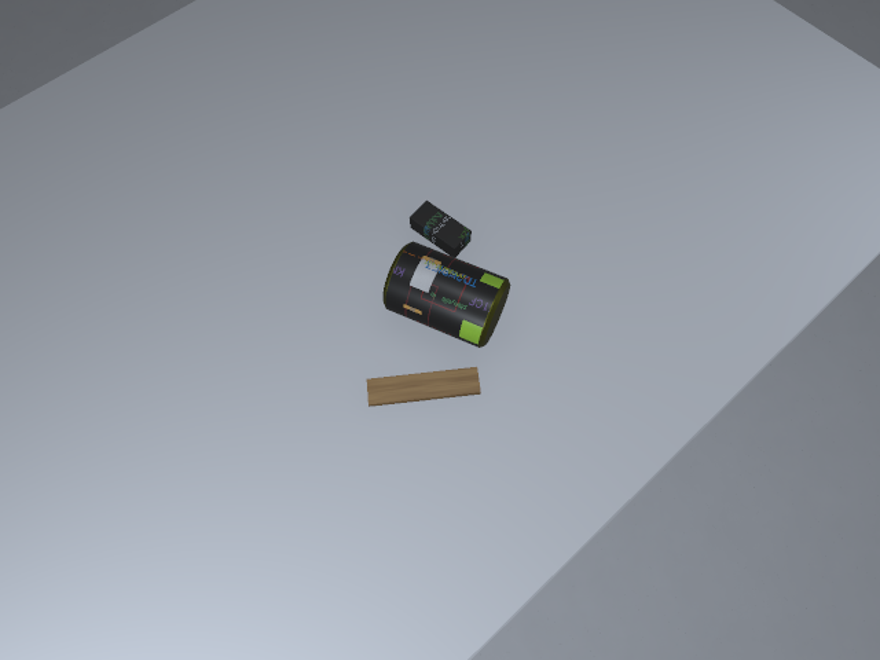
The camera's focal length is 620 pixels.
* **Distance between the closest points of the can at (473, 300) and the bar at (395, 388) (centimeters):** 2.0 cm
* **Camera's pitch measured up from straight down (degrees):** 23 deg
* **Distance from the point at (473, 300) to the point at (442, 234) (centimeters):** 11.8 cm
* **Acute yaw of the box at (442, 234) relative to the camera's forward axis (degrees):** 49 deg
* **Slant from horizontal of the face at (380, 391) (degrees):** 0 deg
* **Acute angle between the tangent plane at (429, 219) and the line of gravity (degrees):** 89 deg
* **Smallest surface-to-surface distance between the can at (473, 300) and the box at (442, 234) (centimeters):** 2.4 cm
